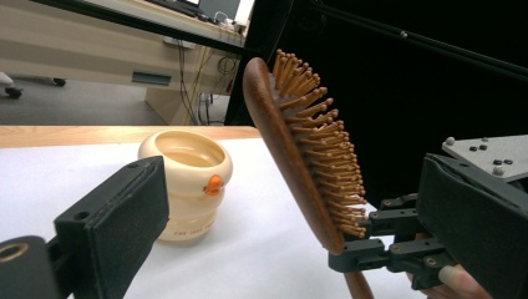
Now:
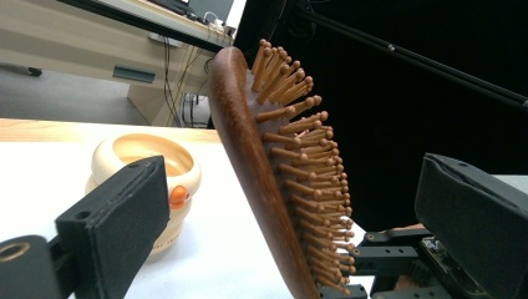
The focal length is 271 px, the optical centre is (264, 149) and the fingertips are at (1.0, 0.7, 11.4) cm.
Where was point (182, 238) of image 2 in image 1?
[218, 223]
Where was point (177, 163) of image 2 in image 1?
[208, 157]
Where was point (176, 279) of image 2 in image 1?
[216, 258]
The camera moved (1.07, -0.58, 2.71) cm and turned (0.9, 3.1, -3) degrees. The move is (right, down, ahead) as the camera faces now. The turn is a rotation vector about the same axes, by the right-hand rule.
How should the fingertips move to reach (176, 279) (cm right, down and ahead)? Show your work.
In image 1: (216, 258)
Lens distortion: small
With the camera's turn undone = (216, 258) rotated by (-0.9, -3.1, 3) degrees = (194, 261)
Disparity in x = 194 - 176 = 18 px
Pixels from centre = 194 - 264 = -70 px
Depth = (focal length × move right - pixels from centre × move ahead) / disparity = (271 × 1.07 - (-70) × 2.71) / 18 = (289.97 - (-189.7)) / 18 = 479.67 / 18 = 26.6 cm
Right of the camera ≈ -8.8 cm
Down from the camera ≈ 12.9 cm
From the fingertips = (right, down, depth) - fingertips = (-8.8, 12.9, 26.6) - (1.0, 0.7, 11.4) = (-9.8, 12.2, 15.2) cm
If I closed now, would that point be between the fingertips? no
